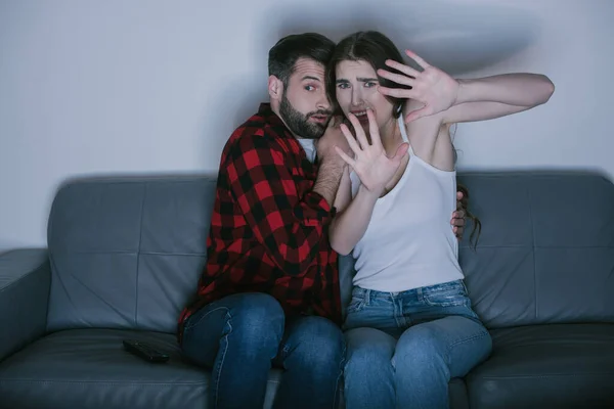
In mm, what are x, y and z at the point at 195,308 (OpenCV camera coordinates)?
(-320, 300, 2002)

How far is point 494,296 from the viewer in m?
2.29

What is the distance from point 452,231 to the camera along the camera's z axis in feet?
6.77

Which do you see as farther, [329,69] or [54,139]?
[54,139]

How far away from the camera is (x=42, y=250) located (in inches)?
103

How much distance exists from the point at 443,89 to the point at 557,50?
39.6 inches

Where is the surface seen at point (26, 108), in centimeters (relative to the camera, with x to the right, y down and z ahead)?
(-108, -37, 267)

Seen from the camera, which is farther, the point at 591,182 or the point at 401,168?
the point at 591,182

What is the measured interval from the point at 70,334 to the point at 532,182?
1.63 meters

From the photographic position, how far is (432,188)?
1992 millimetres

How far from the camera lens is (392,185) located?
204 cm

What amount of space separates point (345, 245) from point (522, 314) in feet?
2.29

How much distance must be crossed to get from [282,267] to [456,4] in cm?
127

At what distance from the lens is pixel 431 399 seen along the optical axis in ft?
5.44

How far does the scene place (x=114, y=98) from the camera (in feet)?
8.62

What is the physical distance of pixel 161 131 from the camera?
2.63m

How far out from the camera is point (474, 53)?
2.56 metres

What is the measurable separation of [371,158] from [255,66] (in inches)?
36.9

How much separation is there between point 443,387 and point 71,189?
1499 millimetres

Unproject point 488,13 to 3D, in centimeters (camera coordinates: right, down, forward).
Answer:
(66, -70, 254)
